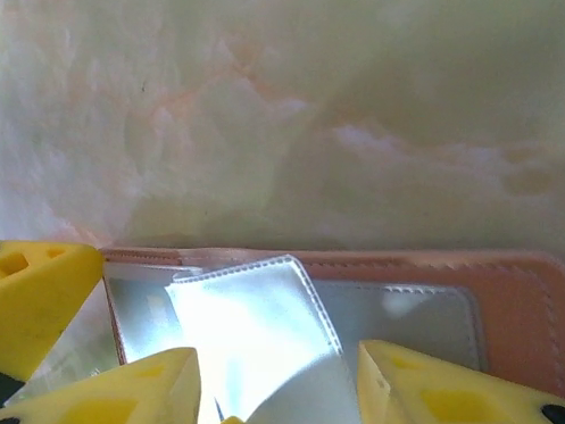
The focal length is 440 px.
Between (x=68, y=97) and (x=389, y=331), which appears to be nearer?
(x=389, y=331)

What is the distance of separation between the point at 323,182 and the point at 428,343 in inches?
1.58

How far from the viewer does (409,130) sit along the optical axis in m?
0.085

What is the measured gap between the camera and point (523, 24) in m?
0.069

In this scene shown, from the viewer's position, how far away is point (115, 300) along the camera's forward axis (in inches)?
6.69

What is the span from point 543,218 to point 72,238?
18.3 cm

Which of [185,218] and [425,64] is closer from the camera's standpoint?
[425,64]

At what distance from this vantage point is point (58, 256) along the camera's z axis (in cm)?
15.7

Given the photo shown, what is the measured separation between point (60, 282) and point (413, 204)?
13.0cm

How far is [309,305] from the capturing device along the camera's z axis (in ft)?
0.353

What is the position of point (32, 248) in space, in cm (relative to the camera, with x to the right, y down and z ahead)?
(-9.2, 1.3, 15.9)

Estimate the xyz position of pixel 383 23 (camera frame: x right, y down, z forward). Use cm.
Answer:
(1.9, -3.6, 8.2)

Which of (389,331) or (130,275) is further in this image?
(130,275)

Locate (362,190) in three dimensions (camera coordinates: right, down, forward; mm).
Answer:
(17, -5, 95)

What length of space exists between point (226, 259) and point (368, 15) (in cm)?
7.3

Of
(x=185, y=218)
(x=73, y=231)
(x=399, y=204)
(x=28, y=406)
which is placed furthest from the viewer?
(x=73, y=231)

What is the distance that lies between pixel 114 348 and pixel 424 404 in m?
0.162

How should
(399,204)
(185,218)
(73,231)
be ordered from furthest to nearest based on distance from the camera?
(73,231), (185,218), (399,204)

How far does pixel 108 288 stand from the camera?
6.77 inches

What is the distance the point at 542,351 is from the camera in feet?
0.257

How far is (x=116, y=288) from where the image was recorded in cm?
16.7

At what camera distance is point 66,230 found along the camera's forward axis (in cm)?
19.6

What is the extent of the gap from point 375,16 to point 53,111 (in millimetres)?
145
